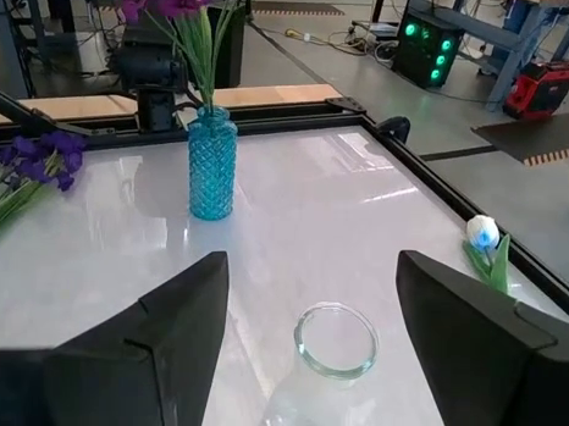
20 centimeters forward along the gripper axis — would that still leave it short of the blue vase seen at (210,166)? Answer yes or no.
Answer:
yes
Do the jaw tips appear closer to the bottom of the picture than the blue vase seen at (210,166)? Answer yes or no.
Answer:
yes
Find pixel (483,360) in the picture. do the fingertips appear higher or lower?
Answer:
higher
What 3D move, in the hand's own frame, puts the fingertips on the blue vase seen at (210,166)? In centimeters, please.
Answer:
left 8.2, down 6.1 and forward 33.8
